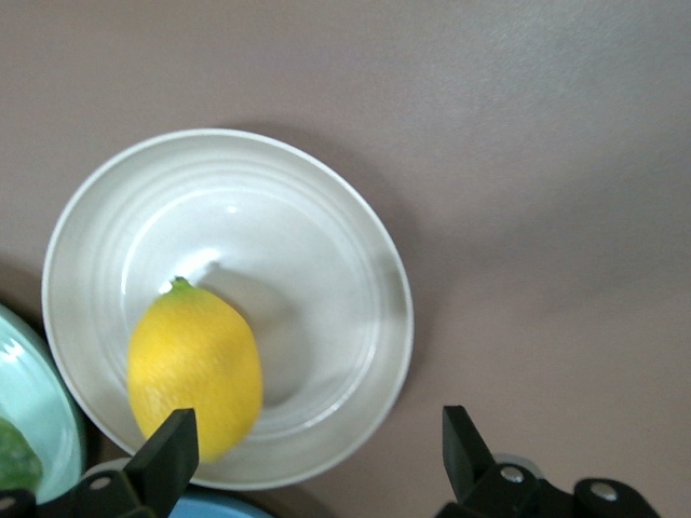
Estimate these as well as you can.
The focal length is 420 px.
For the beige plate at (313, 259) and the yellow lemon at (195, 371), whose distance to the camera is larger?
The beige plate sits farther back.

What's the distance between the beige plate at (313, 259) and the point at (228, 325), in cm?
Somewhere around 5.5 cm.

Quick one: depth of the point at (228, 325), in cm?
About 20.2 cm.

